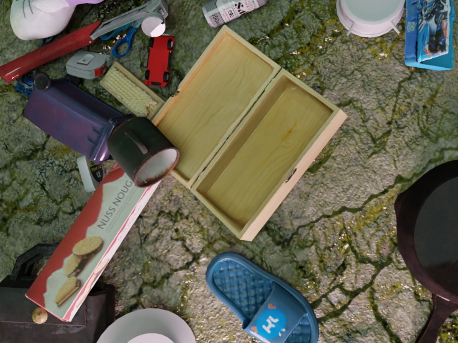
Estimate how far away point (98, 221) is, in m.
0.853
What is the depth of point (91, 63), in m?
0.915
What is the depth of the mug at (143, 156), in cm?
84.5
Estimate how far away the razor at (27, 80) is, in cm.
96.0
